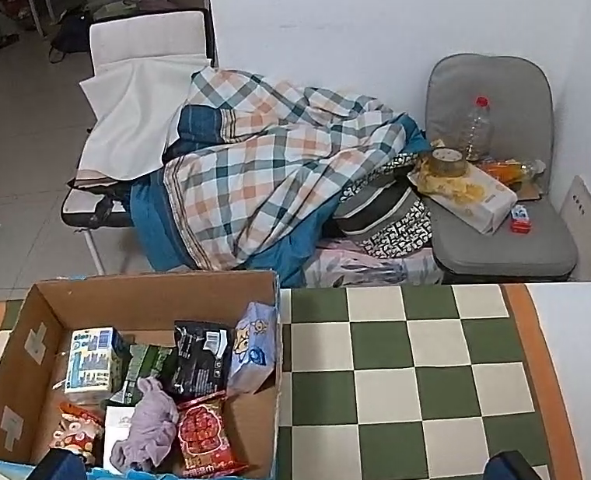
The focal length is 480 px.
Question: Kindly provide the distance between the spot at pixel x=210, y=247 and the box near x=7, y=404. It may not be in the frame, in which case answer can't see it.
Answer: I'd say 0.748 metres.

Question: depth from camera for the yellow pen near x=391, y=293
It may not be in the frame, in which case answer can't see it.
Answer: can't see it

